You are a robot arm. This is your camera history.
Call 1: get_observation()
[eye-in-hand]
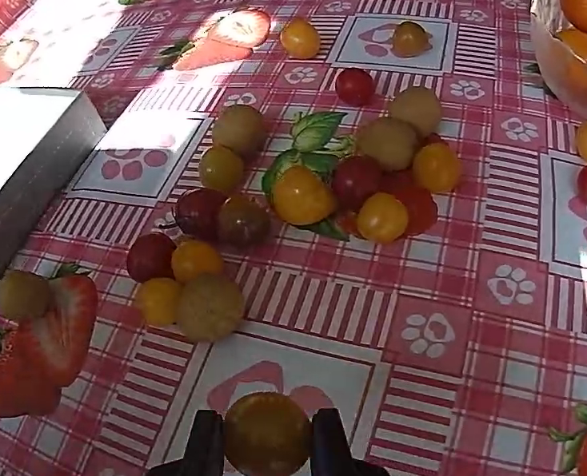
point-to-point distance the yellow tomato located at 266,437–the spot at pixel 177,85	10 inches.
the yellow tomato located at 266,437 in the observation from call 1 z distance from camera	4 inches.
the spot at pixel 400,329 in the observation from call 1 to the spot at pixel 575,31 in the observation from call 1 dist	7 inches.
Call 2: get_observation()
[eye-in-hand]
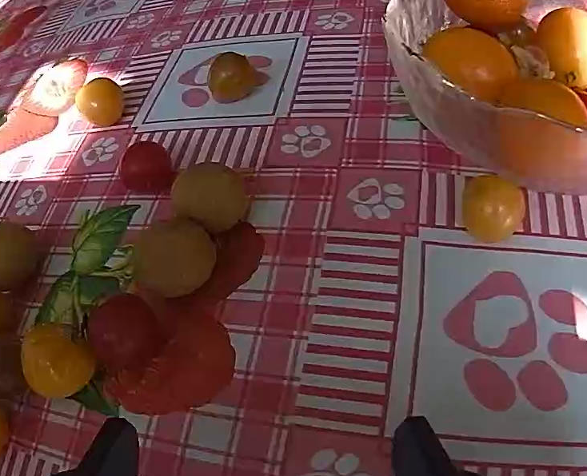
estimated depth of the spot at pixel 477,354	5 inches.
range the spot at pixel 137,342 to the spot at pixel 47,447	2 inches.
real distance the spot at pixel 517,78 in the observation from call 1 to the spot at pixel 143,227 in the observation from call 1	9 inches.
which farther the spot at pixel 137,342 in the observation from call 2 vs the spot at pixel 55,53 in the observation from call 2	The spot at pixel 55,53 in the observation from call 2.
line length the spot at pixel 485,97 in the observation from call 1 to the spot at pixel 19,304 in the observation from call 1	10 inches.
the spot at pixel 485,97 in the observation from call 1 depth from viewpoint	10 inches.
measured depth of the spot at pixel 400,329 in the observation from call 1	7 inches.
